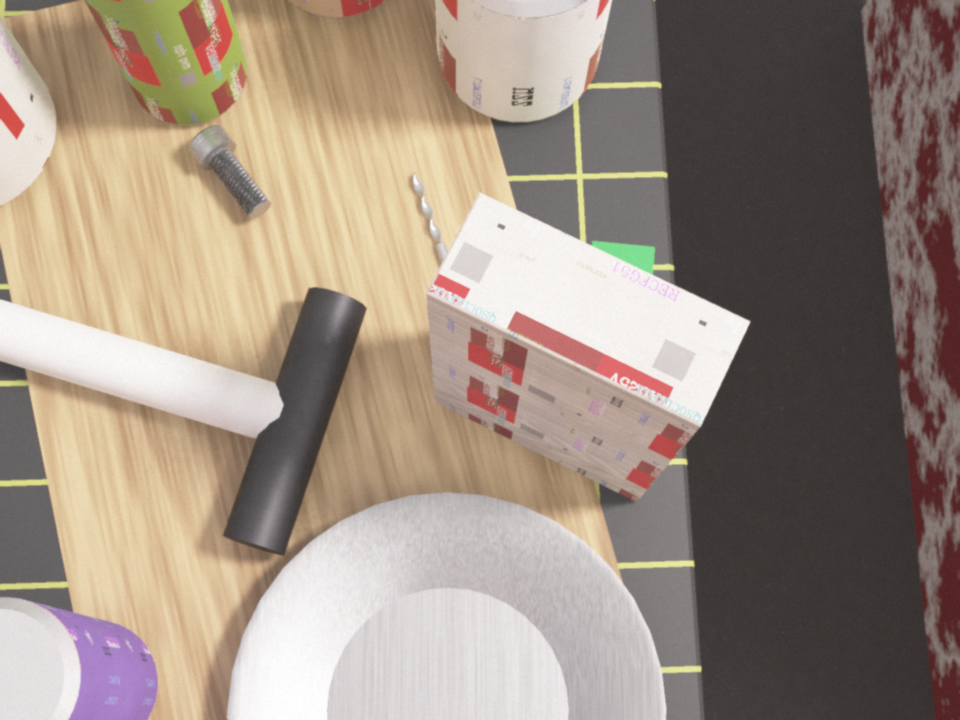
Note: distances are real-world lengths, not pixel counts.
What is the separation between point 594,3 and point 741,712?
0.969 m

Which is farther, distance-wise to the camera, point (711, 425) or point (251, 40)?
point (711, 425)

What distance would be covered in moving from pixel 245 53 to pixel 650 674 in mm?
328

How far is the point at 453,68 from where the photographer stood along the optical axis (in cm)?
63.4

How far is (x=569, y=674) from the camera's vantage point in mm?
598

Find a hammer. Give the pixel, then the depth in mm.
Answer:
(216, 396), 603 mm

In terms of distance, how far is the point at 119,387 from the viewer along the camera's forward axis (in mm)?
608

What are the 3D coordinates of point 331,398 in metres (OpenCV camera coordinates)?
(-0.062, 0.016, 0.609)

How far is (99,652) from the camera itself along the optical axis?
0.507 meters

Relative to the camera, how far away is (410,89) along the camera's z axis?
0.663m

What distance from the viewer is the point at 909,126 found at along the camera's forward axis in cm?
141.0

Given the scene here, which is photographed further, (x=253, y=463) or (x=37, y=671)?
(x=253, y=463)

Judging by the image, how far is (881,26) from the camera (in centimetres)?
148.9

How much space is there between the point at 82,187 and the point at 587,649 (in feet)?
0.982

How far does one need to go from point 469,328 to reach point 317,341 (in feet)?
0.470

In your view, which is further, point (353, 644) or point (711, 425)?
point (711, 425)

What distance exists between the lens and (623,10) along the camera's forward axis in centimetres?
67.4

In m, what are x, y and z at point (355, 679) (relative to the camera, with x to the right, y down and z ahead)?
(-0.051, 0.131, 0.598)
